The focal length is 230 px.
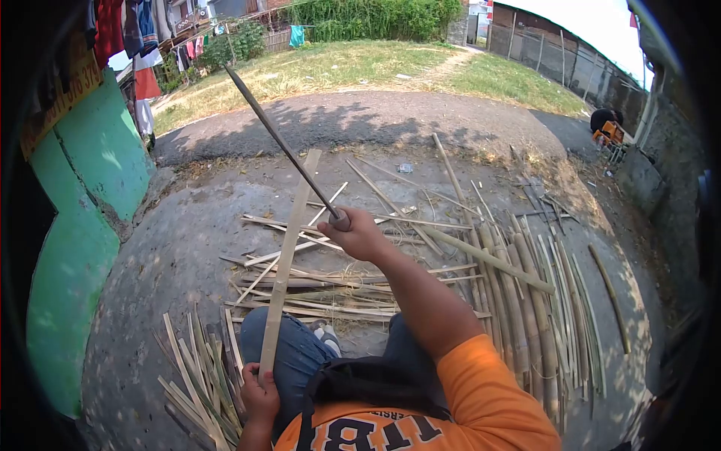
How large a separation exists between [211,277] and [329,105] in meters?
1.654

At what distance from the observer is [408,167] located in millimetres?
1414

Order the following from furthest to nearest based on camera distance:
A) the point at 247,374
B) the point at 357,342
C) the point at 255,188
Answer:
the point at 255,188 → the point at 357,342 → the point at 247,374

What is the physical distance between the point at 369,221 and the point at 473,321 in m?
0.248

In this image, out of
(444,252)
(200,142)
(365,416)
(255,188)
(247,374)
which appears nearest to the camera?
(365,416)

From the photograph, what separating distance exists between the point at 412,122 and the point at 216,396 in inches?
80.25

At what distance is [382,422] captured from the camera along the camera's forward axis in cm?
26.9

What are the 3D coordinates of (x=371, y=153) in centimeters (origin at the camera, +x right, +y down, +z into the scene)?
(6.6, -50.4, 147.5)

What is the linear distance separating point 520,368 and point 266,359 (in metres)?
0.937

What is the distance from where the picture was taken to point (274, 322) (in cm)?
39.7

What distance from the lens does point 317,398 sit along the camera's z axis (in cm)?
30.9

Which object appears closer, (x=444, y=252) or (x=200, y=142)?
(x=444, y=252)

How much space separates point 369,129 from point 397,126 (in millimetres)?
209

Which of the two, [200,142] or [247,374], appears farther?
[200,142]

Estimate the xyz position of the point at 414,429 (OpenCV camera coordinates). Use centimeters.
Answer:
(7.0, 26.9, 21.9)

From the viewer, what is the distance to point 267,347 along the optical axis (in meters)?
0.383

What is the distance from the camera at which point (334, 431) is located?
0.250 meters

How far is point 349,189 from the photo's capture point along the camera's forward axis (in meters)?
1.304

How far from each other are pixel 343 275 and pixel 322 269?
136 mm

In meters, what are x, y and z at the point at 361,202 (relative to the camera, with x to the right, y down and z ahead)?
(-0.002, -0.145, 1.235)

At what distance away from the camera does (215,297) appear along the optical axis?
85.2 cm

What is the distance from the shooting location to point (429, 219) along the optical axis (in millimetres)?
1157

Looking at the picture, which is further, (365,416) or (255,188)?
(255,188)
